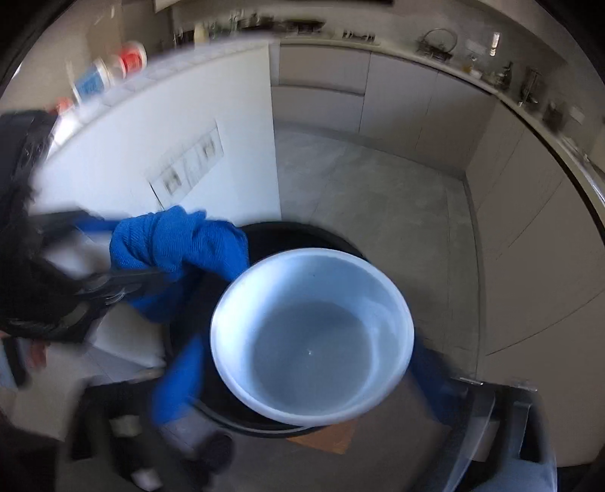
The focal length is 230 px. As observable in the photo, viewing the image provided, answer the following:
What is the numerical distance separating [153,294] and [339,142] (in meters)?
1.72

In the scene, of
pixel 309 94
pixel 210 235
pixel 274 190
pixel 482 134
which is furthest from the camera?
pixel 309 94

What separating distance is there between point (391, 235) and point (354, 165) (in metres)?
0.57

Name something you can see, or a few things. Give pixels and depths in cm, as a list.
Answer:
- bin [338,241]: 25.7 cm
- blue plastic cup [312,337]: 11.0 cm
- cloth [178,242]: 12.0 cm

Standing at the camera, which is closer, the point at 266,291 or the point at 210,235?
the point at 266,291

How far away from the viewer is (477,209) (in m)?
1.07

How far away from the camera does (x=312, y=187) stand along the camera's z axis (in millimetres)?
1246

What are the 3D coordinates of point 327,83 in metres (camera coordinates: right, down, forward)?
(0.143, -1.173, 1.191)

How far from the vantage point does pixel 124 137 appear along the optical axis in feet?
0.62

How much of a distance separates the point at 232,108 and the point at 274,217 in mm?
463

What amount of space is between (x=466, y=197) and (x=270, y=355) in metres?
1.70

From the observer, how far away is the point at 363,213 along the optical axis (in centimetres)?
115.2

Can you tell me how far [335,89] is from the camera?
121.9 centimetres

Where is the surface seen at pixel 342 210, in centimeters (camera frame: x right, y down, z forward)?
(19.1, -26.4, 116.0)

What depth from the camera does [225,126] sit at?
379 mm

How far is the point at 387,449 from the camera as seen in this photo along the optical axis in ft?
1.94

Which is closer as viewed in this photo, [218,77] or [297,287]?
[297,287]

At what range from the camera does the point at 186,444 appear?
0.58 m
